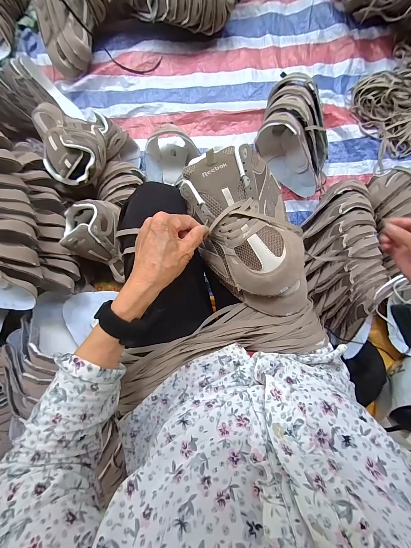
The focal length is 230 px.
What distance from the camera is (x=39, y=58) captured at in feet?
2.840

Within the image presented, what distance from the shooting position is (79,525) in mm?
189

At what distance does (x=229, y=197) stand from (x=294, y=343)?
0.237m

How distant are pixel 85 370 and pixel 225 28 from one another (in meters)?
1.151

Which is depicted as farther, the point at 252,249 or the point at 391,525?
the point at 252,249

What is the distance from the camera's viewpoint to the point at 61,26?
0.767 metres

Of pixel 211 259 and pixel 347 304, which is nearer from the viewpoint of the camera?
pixel 211 259

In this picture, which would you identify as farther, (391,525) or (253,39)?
(253,39)

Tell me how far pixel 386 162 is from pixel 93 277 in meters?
1.052

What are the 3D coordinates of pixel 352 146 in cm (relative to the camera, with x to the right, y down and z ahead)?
(50.3, -43.7, 79.3)

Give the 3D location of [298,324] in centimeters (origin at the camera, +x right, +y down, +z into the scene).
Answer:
(14.2, 7.7, 35.3)

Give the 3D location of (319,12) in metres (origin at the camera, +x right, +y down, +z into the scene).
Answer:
(0.397, -0.915, 0.809)

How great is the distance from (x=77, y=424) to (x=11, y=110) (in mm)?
1023

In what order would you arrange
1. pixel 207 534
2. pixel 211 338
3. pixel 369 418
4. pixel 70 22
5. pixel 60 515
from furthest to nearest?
1. pixel 70 22
2. pixel 211 338
3. pixel 369 418
4. pixel 60 515
5. pixel 207 534

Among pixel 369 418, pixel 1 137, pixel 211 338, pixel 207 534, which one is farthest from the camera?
pixel 1 137

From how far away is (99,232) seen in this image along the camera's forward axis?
0.604 meters

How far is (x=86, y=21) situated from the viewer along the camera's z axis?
79.4cm

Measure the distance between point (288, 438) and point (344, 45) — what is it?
1190mm

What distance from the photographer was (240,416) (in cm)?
23.0

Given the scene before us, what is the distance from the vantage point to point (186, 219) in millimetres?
306

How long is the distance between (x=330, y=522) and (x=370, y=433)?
117 mm

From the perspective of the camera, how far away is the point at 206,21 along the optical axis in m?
0.777

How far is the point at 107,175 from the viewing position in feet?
2.313
